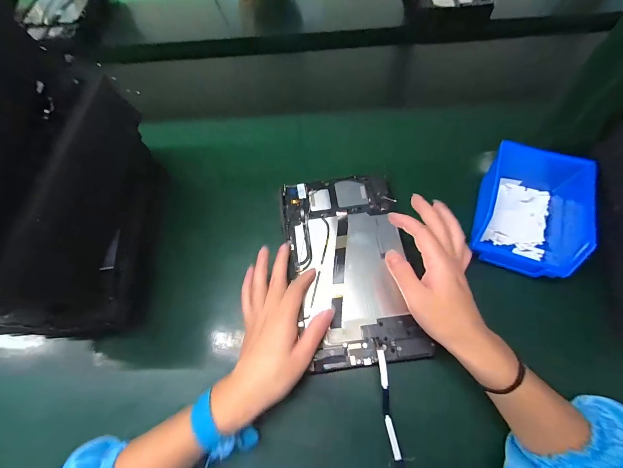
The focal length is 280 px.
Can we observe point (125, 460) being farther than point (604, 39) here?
No

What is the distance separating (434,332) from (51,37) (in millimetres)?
918

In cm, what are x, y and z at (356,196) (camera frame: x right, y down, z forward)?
(6.1, -5.1, 38.2)

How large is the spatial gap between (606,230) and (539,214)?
0.066m

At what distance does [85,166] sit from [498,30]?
80.1cm

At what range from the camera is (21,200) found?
0.229 metres

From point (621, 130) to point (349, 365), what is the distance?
414 mm

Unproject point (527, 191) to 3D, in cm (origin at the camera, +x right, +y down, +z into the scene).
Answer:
(30.0, -5.9, 38.9)

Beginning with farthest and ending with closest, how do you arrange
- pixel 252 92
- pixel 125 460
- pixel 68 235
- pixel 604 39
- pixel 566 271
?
1. pixel 252 92
2. pixel 604 39
3. pixel 566 271
4. pixel 68 235
5. pixel 125 460

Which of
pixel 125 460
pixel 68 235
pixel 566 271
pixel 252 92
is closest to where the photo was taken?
pixel 125 460

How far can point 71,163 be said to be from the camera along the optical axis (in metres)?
0.268

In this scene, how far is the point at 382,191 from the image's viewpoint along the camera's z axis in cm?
38.4

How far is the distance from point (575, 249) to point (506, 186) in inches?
4.86

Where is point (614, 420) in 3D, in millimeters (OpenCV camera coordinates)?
(260, 160, 241)

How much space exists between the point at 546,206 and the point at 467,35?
0.486m

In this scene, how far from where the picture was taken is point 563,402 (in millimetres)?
241

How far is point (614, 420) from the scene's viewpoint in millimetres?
240

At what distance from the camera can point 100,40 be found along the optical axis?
70.1 cm

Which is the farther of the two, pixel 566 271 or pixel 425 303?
pixel 566 271

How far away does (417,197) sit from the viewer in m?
0.315

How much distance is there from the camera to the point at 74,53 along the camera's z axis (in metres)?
0.659

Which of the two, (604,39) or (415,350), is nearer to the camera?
(415,350)

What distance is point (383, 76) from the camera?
100.8 cm
